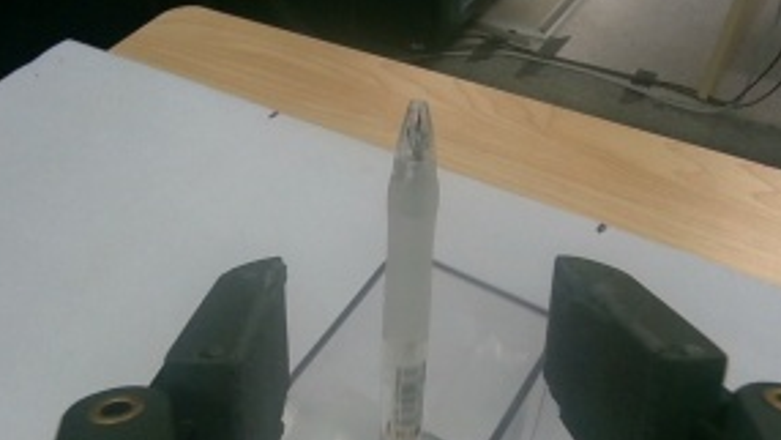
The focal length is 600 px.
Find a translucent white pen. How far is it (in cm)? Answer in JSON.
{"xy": [413, 162], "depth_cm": 12.5}
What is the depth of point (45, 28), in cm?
107.7
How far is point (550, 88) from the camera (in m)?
1.454
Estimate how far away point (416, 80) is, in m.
0.396
